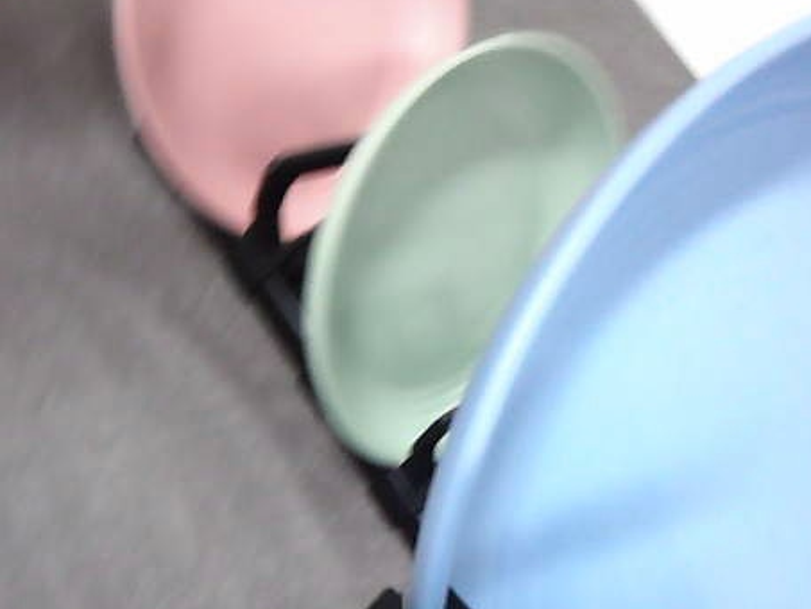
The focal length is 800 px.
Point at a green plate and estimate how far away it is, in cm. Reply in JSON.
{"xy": [468, 172], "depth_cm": 36.5}
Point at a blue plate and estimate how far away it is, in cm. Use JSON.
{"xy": [699, 506], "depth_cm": 14.9}
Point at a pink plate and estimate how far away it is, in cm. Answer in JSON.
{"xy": [233, 83], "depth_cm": 40.2}
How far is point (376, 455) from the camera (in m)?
0.36
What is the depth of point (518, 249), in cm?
41.4
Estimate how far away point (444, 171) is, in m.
0.35
